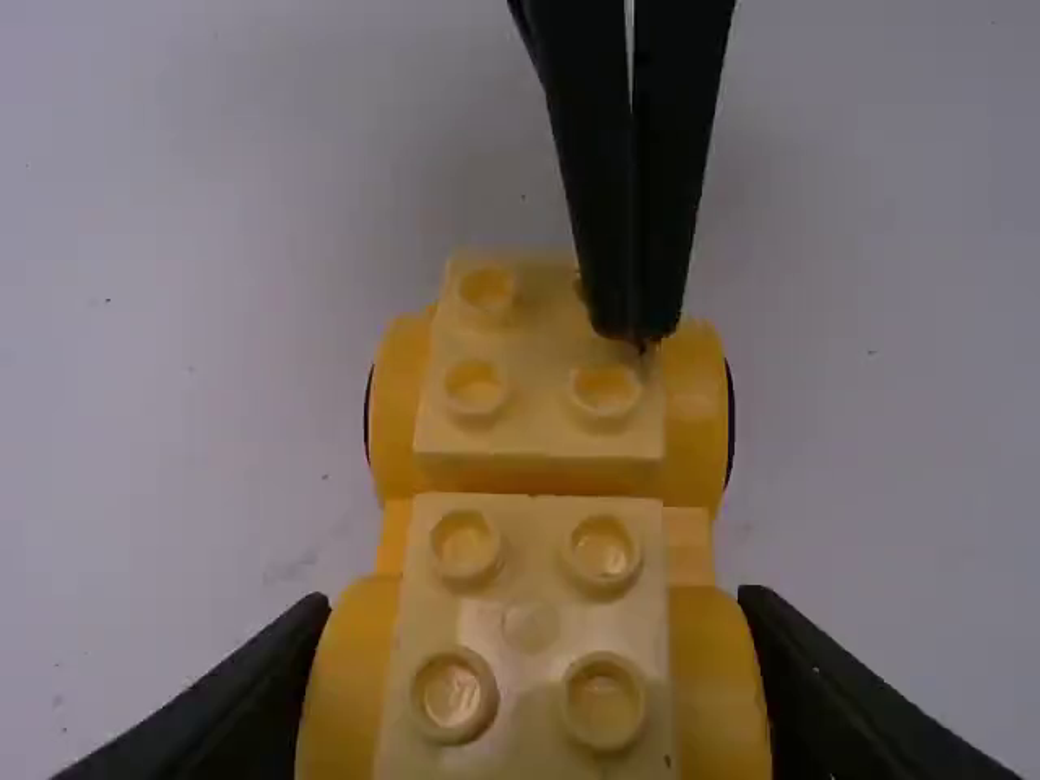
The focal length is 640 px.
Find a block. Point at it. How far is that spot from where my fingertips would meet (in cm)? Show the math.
Where the fingertips would meet: pixel (537, 626), depth ≈ 9.5 cm
Block: pixel (528, 673), depth ≈ 7.2 cm
Forward = object depth - fingertip depth = 7.2 - 9.5 = -2.3 cm
Right of the fingertips ≈ -0.1 cm
Down from the fingertips ≈ -0.3 cm
Total distance = √(forward² + right² + down²) = √((-2.3)² + (-0.1)² + (-0.3)²) = 2.3 cm
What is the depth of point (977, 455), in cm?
12.2
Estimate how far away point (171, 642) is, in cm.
11.0
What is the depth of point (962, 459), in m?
0.122
